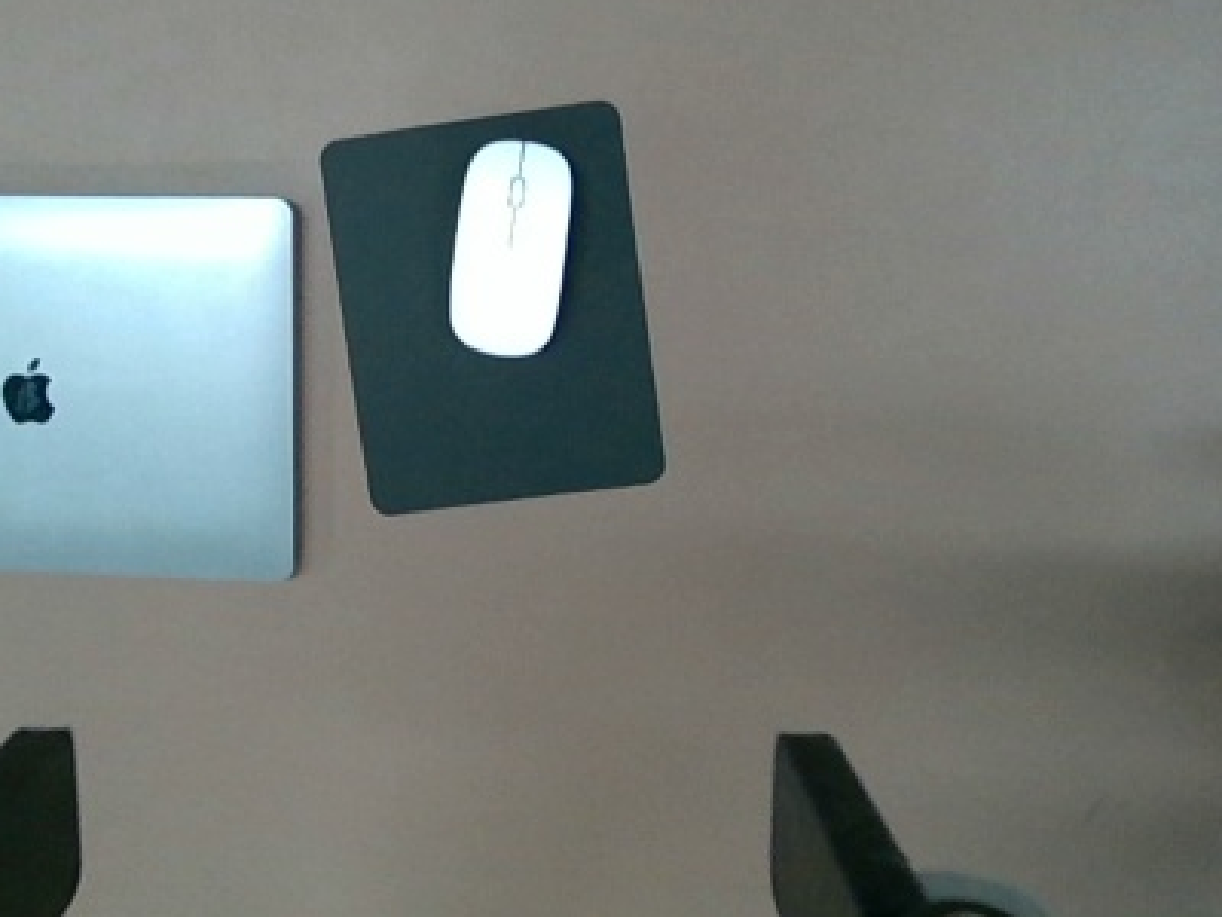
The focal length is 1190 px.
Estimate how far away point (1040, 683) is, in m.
0.642
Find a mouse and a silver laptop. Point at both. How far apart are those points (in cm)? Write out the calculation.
Mouse: pixel (511, 224), depth ~ 62.2 cm
Silver laptop: pixel (22, 380), depth ~ 66.0 cm
Offset in the image plane ~ 28.5 cm
Depth offset = 66.0 - 62.2 = 3.8 cm
Straight-line distance = sqrt(offset in the image plane**2 + depth offset**2) = sqrt(28.5**2 + 3.8**2) = 28.8 cm
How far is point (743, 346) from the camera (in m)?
0.638
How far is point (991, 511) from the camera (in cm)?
63.6
